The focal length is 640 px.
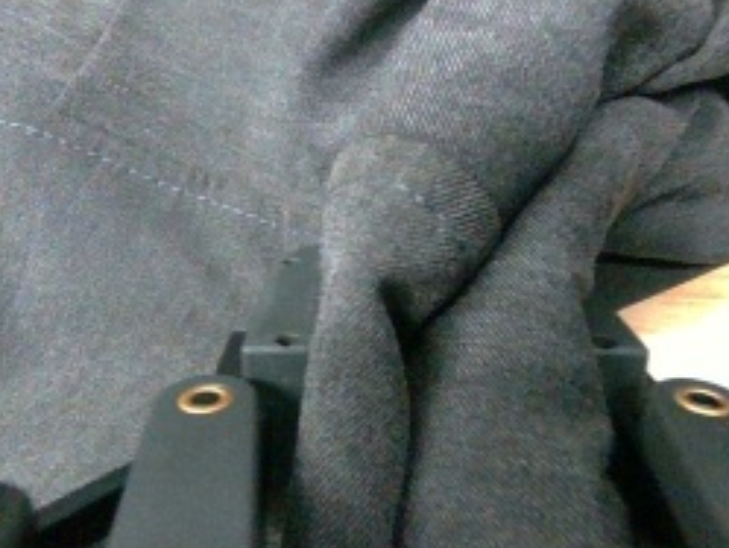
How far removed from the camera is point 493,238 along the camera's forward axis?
76mm

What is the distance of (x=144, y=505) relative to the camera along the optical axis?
54 mm

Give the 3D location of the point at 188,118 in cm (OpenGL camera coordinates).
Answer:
(-3.5, 3.1, -12.5)

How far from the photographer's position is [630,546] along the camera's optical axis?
2.48 inches

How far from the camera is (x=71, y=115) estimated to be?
0.123 metres

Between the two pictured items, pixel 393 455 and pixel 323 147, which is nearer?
pixel 393 455

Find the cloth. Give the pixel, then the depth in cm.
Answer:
[466, 215], 7.3 cm

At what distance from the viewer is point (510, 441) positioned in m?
0.065

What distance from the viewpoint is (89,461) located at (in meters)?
0.101

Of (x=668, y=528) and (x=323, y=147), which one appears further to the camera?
(x=323, y=147)

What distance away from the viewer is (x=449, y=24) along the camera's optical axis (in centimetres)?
7.8

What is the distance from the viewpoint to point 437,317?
0.247 ft

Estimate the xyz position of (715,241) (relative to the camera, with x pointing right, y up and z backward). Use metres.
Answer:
(0.054, 0.005, -0.099)

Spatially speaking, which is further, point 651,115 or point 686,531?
point 651,115

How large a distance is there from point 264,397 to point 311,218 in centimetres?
4.4

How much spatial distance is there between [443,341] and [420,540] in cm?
2.1

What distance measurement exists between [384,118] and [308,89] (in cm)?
3.3

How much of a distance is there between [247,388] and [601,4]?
6.0cm
